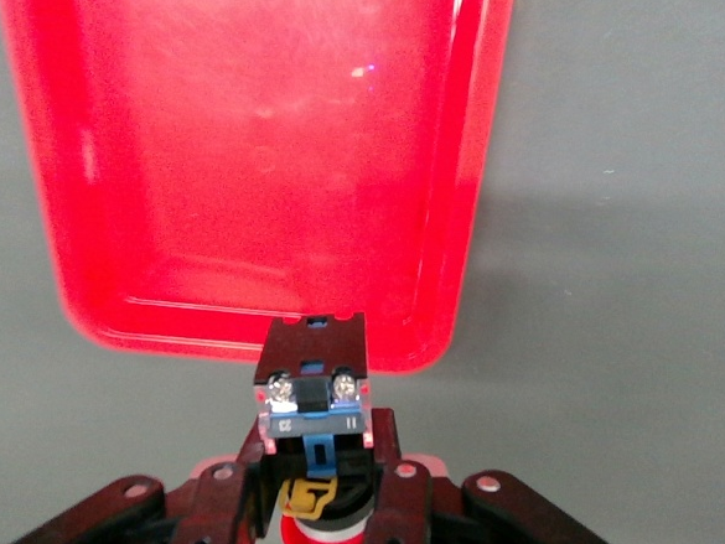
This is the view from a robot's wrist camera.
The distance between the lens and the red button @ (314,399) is 12 centimetres.
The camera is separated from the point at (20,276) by 35 centimetres.
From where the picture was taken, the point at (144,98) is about 30 centimetres away.
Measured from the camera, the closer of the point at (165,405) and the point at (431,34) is the point at (431,34).
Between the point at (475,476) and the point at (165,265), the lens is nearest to the point at (475,476).
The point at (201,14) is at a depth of 28 centimetres.
